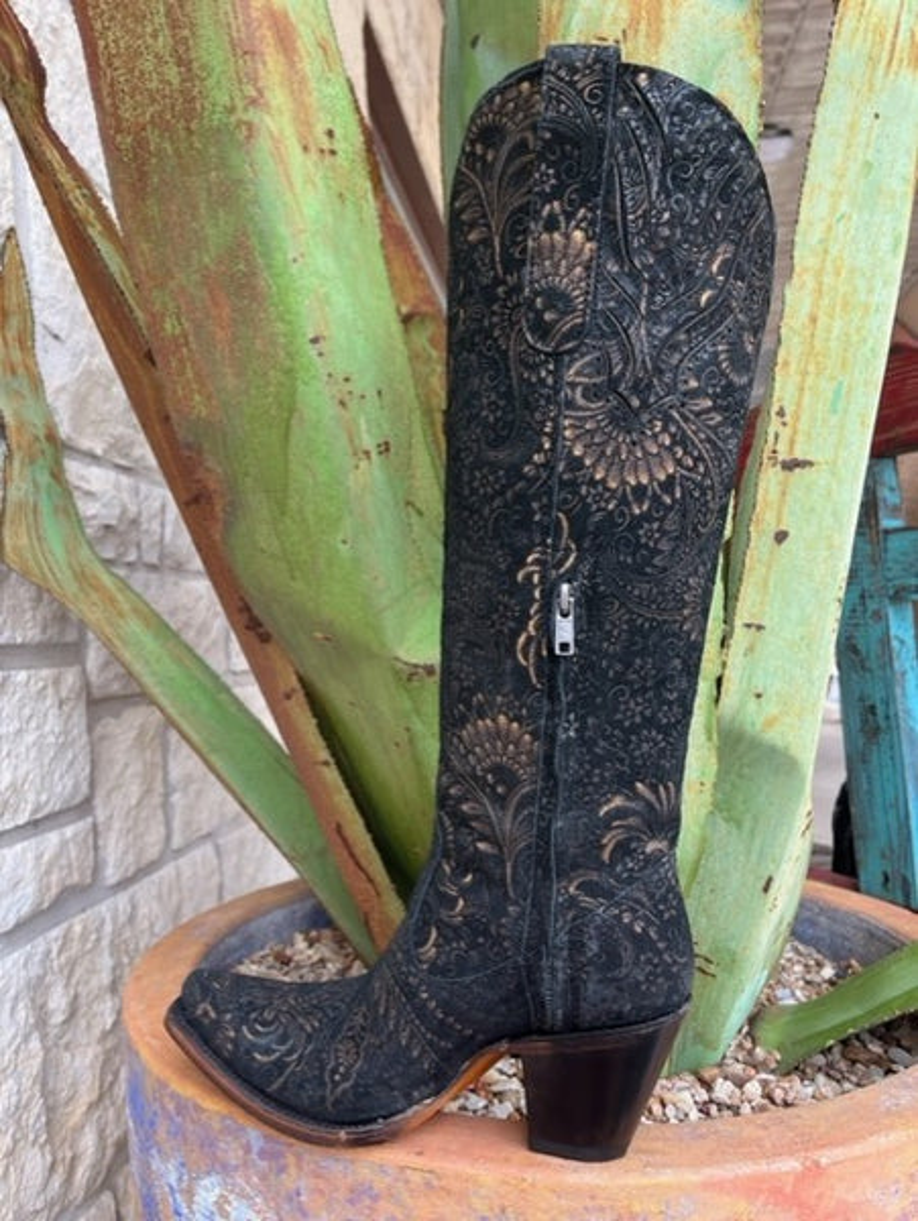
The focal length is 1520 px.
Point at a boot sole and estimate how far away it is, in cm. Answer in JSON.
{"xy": [552, 1079], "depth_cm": 69.8}
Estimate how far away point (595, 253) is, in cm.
64.5
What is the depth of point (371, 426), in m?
0.81
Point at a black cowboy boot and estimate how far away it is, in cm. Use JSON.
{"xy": [552, 625], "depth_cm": 66.5}
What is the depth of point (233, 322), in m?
0.77
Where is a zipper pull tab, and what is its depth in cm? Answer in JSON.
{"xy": [562, 621], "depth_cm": 66.3}
